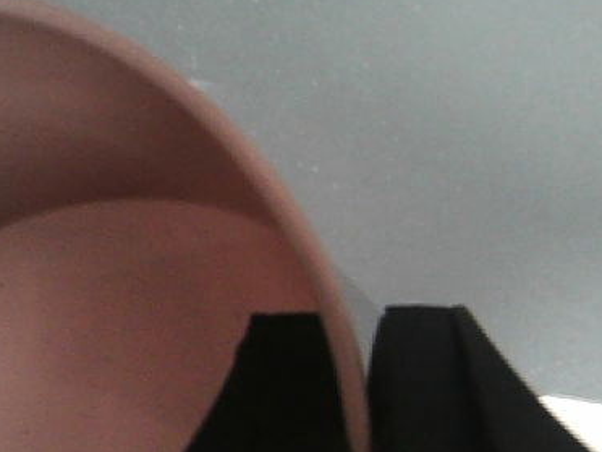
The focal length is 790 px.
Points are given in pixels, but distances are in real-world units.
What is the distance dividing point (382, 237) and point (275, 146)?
0.031 meters

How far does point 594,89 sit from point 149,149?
0.095 metres

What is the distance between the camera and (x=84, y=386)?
171 mm

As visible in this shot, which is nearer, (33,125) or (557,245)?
(33,125)

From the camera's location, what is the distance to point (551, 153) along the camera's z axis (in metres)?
0.171

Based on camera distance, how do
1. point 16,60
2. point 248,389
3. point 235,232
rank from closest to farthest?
point 248,389 < point 16,60 < point 235,232

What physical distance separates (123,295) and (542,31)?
0.106 metres

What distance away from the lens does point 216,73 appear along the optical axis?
0.175 m

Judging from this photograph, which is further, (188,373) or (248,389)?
(188,373)

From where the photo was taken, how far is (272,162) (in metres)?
0.176

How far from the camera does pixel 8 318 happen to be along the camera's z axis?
0.170 metres

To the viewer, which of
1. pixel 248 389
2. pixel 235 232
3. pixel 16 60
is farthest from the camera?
pixel 235 232

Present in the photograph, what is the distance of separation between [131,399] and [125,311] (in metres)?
0.018

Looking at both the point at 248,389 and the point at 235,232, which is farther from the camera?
the point at 235,232

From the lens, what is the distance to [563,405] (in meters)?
0.172

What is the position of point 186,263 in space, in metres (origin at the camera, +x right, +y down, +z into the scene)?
(-0.023, 0.007, 0.164)

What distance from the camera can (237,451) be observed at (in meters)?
0.084

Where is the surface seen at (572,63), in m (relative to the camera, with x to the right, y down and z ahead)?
(0.059, -0.035, 0.169)

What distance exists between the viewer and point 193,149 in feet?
0.504

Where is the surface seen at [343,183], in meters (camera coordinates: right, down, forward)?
(0.010, -0.009, 0.176)

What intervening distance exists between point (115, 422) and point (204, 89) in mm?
72

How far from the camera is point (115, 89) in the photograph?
0.140 metres

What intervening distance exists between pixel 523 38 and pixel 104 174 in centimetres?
9.3
